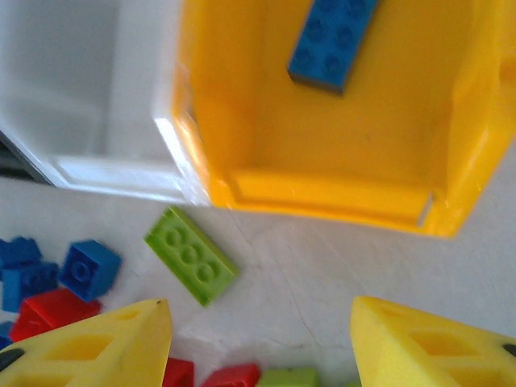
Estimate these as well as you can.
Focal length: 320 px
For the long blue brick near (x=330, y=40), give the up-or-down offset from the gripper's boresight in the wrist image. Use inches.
up: 2.8 in

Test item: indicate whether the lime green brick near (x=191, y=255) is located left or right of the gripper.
left

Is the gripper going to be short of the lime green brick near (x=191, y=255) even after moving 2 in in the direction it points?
yes

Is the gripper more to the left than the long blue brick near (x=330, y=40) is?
yes

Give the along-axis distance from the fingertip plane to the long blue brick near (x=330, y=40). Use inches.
4.5 in

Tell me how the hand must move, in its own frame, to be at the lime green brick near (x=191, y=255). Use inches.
left: 1.7 in, down: 2.2 in, forward: 4.0 in

